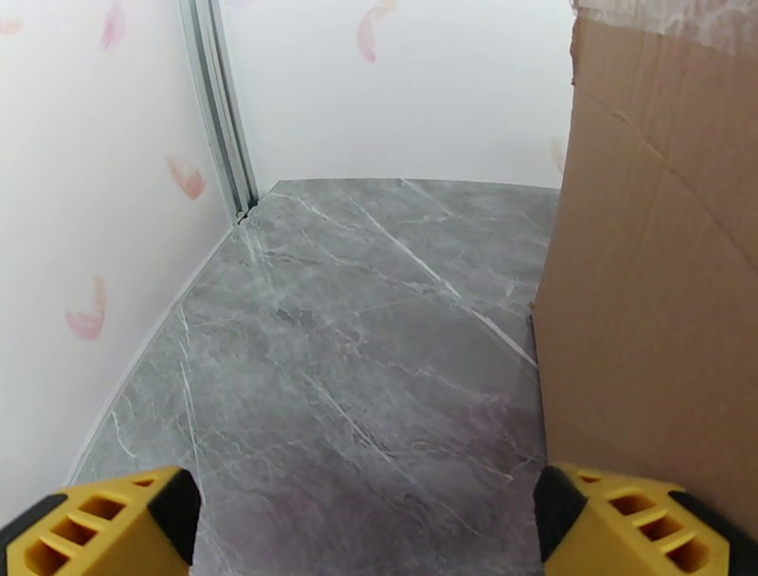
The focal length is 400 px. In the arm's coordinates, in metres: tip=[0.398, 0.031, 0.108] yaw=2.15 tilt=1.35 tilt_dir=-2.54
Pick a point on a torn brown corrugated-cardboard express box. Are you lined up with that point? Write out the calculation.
Torn brown corrugated-cardboard express box: pixel (640, 136)
Spot straight below the gripper: (392, 564)
Error right in the picture ≈ 0.094 m
Error up in the picture ≈ 0.075 m
Picture right, in the arm's axes = (cos(yaw), sin(yaw)) = (cos(2.15), sin(2.15)) = (-0.547, 0.837)
Picture up, in the arm's axes = (-sin(yaw), cos(yaw)) = (-0.837, -0.547)
Move = error right * picture right + error up * picture up = 0.094 * (-0.547, 0.837) + 0.075 * (-0.837, -0.547) = (-0.114, 0.038) m
New position = tip + move = (0.398, 0.031) + (-0.114, 0.038) = (0.284, 0.069) m
Length of the move = sqrt((-0.114)^2 + 0.038^2) = 0.120 m
Lined up (within 0.02 m)? 0.120 >= 0.02, so no
